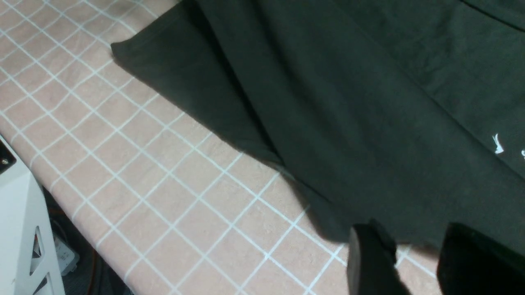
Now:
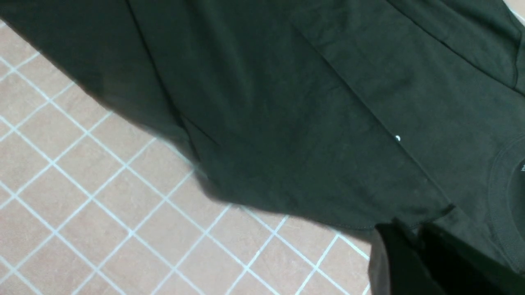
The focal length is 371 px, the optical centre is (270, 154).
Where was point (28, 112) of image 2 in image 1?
[179, 159]
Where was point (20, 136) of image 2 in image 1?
[174, 178]
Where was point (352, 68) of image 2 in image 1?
[465, 89]
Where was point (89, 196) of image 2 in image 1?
[230, 224]
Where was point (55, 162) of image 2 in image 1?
[201, 197]
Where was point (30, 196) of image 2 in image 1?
[184, 226]
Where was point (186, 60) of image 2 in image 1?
[301, 102]
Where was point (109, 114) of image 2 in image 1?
[240, 155]
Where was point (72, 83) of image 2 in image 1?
[210, 133]
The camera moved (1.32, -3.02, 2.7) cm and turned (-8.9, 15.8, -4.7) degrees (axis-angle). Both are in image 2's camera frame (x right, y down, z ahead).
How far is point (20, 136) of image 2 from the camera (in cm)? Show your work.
Same point in image 1: (174, 178)
Lens distortion: small
Without the rotation = (174, 178) rotated by (8.9, -15.8, 4.7) degrees = (53, 106)
Disparity in x = 53 − 20 = 33 px
Pixels from centre = 53 − 270 = -217 px
Depth = (focal length × move right − pixels from centre × move ahead) / disparity = (371 × 1.32 − (-217) × 2.7) / 33 = (489.72 − (-585.9)) / 33 = 1075.62 / 33 = 32.6 cm
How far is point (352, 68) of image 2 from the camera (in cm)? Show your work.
Same point in image 1: (465, 89)
Lens distortion: small
Without the rotation = (465, 89) rotated by (8.9, -15.8, 4.7) degrees = (359, 48)
Disparity in y = 48 − 68 = -20 px
Pixels from centre = 48 − 154 = -106 px
Depth = (focal length × move down − pixels from centre × move ahead) / disparity = (371 × (-3.02) − (-106) × 2.7) / (-20) = (-1120.42 − (-286.2)) / (-20) = -834.22 / (-20) = 41.7 cm
